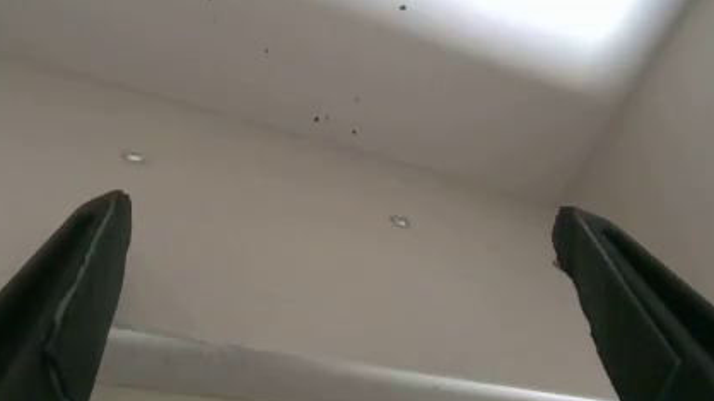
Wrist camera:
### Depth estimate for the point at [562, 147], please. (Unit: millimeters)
277 mm

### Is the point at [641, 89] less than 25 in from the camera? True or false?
True

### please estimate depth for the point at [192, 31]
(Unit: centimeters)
21.5 cm

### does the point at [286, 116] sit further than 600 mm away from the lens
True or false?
False

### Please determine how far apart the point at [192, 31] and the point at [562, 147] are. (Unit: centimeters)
17.8 cm

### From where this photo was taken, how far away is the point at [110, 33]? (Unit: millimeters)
208 mm

